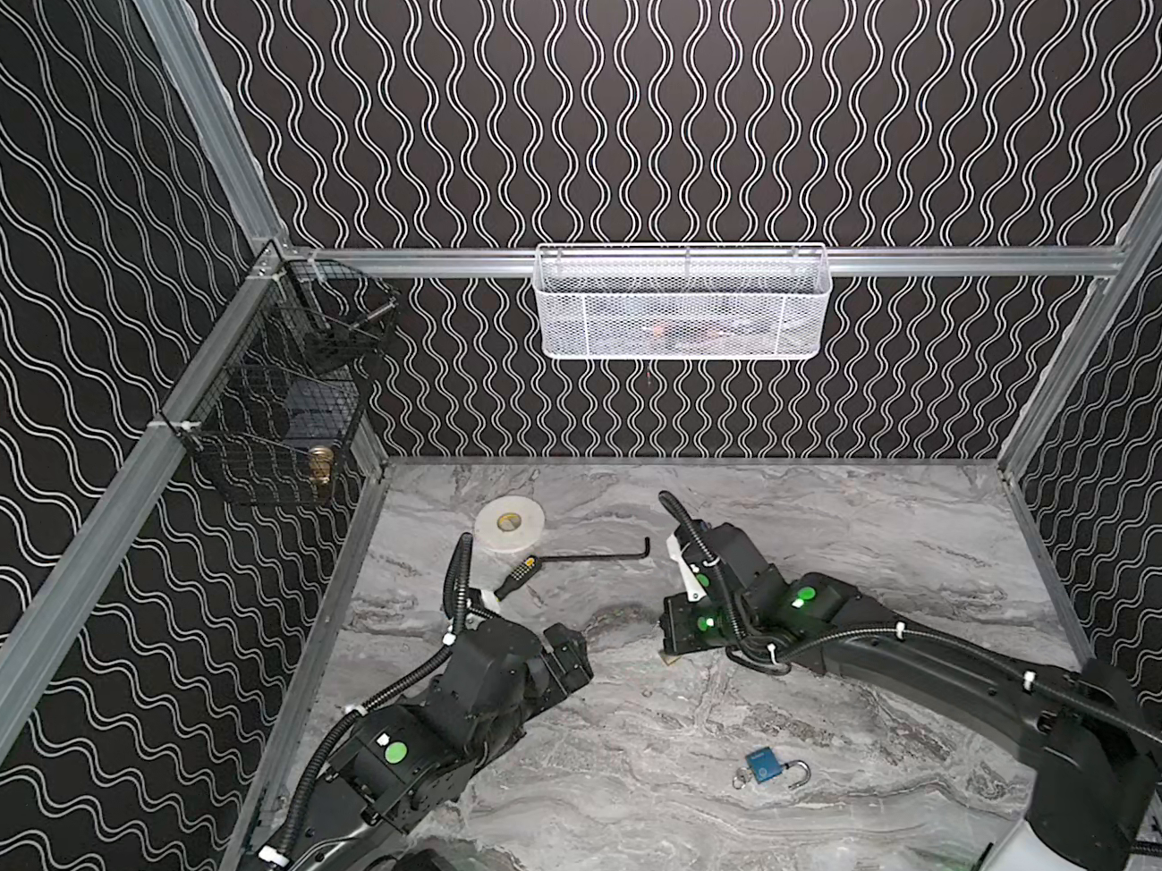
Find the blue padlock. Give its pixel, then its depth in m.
(764, 765), 0.868 m
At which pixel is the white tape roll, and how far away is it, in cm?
(506, 523), 113.1 cm
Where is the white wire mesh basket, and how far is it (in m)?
(676, 302), 0.615 m
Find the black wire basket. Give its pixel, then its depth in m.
(275, 412), 0.956 m
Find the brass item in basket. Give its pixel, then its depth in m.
(321, 458), 0.821 m
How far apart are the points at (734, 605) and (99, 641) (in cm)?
60.9
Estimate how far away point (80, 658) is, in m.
0.630
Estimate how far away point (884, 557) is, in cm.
109.3
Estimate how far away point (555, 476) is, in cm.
120.2
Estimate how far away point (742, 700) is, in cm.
93.3
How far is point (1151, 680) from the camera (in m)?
0.903
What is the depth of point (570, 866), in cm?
80.6
